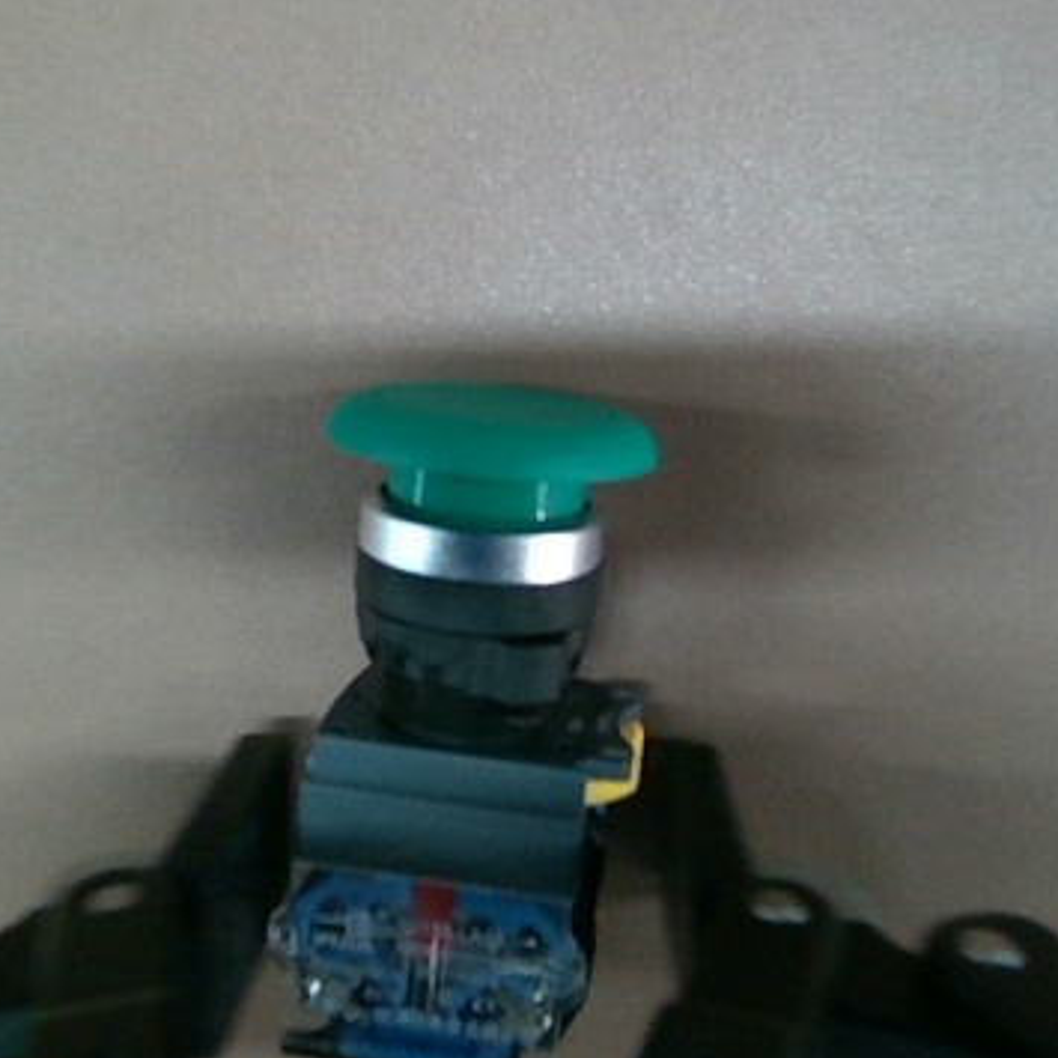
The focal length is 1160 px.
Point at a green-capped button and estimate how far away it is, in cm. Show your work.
Location: (478, 454)
Edge pixels: (340, 448), (655, 467)
Span in the image = √((655 − 340)² + (467 − 448)²) = 316 px
True span ≈ 3.5 cm
Depth = focal length × true span / span in the image = 1160 × 3.5 / 316 = 12.8 cm
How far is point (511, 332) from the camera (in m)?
0.155
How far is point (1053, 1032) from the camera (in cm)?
9.5
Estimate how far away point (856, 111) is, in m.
0.149
